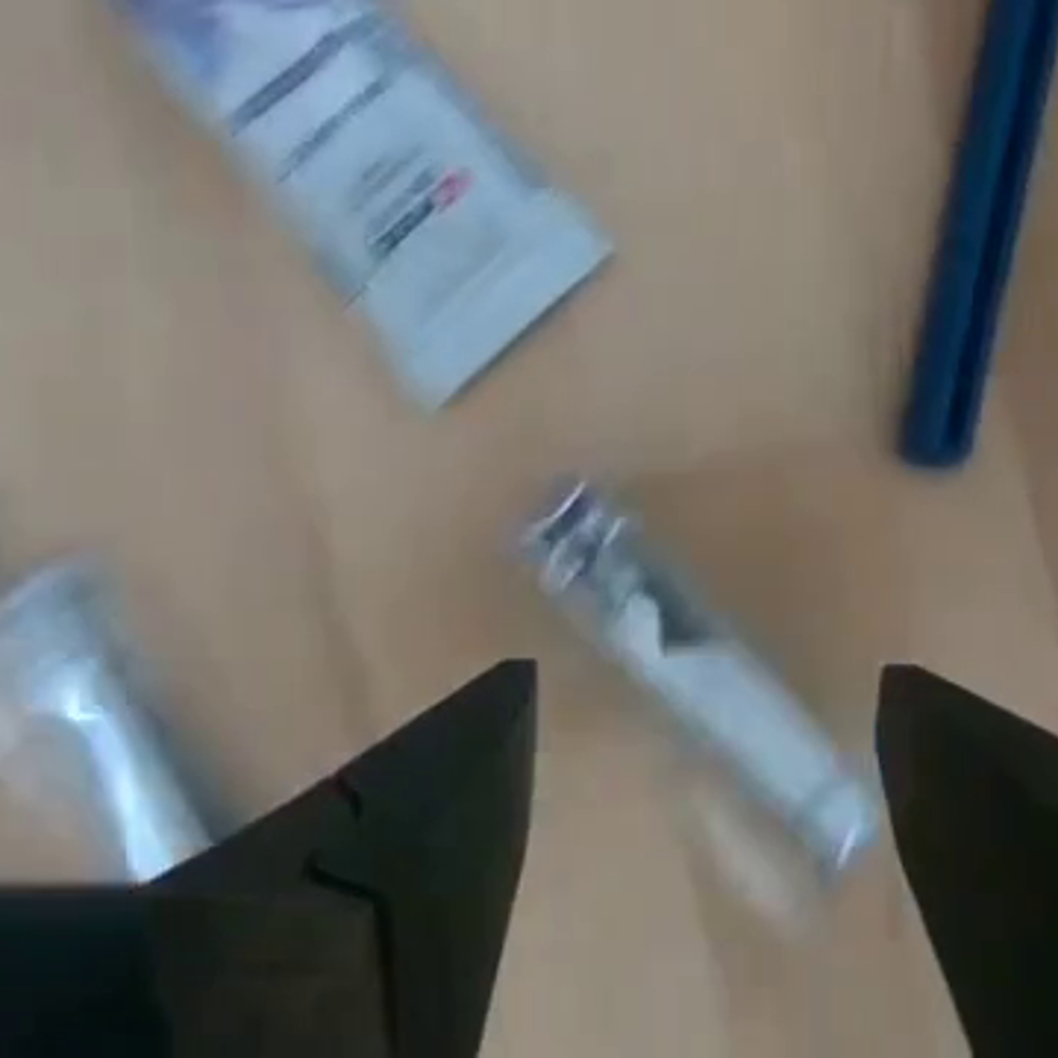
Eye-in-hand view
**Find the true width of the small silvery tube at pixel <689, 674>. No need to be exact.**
2 cm

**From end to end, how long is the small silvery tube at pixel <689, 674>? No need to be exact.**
8 cm

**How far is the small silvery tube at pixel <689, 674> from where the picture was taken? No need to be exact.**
15 cm

